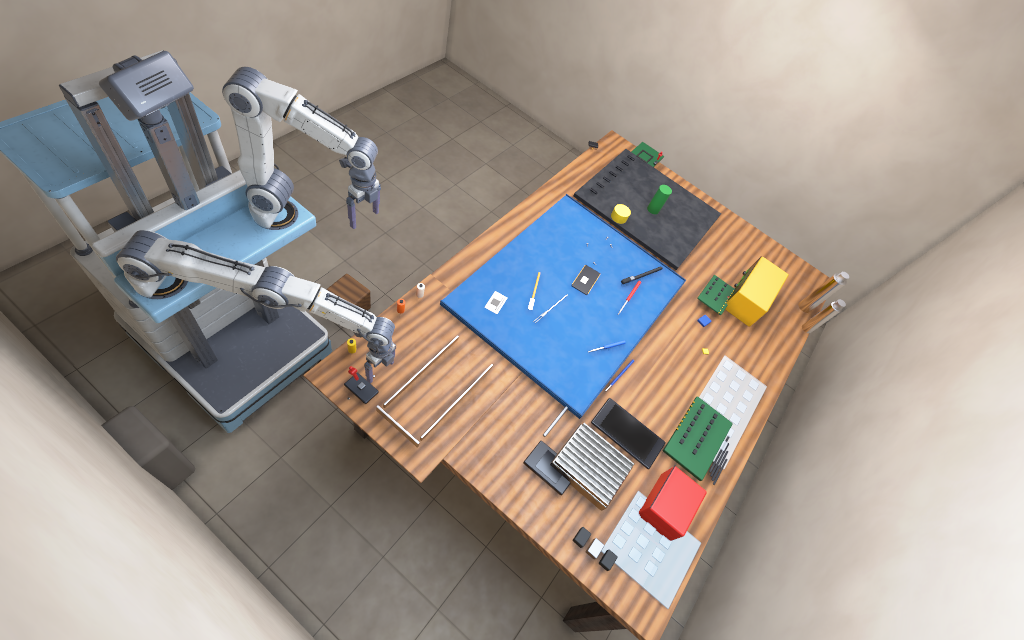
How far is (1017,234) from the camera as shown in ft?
6.72

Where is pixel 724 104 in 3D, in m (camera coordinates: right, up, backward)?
(1.191, 1.207, -2.896)

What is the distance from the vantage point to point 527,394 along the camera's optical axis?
181.7cm

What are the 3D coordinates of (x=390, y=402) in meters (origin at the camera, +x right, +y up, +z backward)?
(-0.392, -0.266, -1.666)

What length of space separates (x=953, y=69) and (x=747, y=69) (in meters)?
0.86

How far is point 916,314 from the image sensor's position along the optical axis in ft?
7.62

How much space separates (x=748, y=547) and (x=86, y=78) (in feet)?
8.73

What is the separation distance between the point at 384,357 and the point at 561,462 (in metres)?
0.65

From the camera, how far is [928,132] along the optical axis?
2.41 meters

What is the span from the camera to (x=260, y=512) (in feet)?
6.79

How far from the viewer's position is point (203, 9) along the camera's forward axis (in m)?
2.32

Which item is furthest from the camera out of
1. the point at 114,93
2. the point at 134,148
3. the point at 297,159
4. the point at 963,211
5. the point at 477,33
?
the point at 477,33

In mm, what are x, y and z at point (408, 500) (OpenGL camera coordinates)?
(-443, -773, -2213)

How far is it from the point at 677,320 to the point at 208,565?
177.4cm

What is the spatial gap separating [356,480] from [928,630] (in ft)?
6.29

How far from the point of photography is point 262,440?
2.21 m

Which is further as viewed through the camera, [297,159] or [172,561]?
[297,159]

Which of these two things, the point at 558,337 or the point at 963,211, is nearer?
the point at 558,337

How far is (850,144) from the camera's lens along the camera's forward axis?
2.64 metres

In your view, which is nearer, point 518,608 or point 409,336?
point 409,336

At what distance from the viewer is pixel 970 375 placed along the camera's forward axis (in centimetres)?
169.2

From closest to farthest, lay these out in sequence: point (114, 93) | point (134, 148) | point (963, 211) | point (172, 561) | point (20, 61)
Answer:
point (172, 561)
point (114, 93)
point (134, 148)
point (20, 61)
point (963, 211)

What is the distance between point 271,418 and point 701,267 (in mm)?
2028
